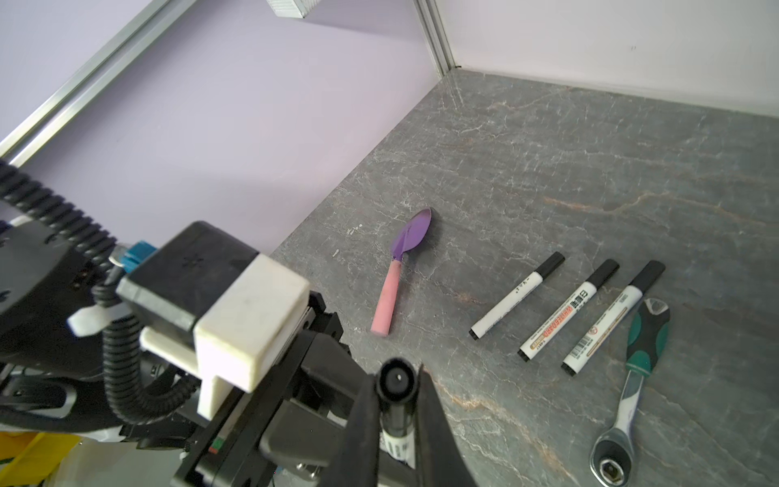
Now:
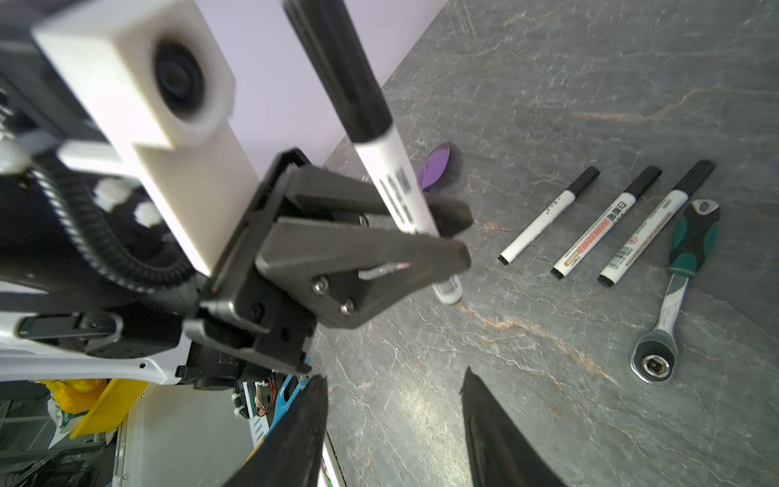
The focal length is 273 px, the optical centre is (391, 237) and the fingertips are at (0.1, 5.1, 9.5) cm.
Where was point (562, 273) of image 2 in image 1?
[528, 356]
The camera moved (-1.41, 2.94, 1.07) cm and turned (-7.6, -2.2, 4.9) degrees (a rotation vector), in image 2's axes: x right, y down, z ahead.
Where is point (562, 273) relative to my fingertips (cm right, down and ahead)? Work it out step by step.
Same point in image 1: (528, 356)
Lens distortion: small, but non-square pixels can throw off triangulation
Estimated depth ≈ 27.5 cm
Right of the camera = (x - centre x) · depth / focal length = (562 - 391) · 27.5 / 273 = 17.2 cm
Down from the camera = (y - centre y) · depth / focal length = (273 - 237) · 27.5 / 273 = 3.6 cm
From the fingertips = (right, down, depth) - fingertips = (17.2, 3.6, 27.5) - (0.1, 5.1, 9.5) = (17.1, -1.5, 18.0) cm
Is that point where the fingertips would close? no
